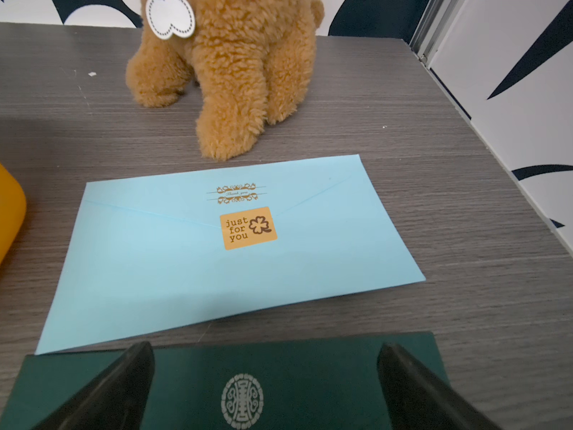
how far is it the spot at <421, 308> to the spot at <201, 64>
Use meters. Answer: 0.210m
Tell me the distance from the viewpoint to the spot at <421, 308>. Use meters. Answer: 0.151m
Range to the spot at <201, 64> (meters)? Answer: 0.169m
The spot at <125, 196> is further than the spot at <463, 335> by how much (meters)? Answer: 0.023m
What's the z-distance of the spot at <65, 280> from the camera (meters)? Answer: 0.135m
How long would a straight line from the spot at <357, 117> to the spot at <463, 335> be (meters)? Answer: 0.195m
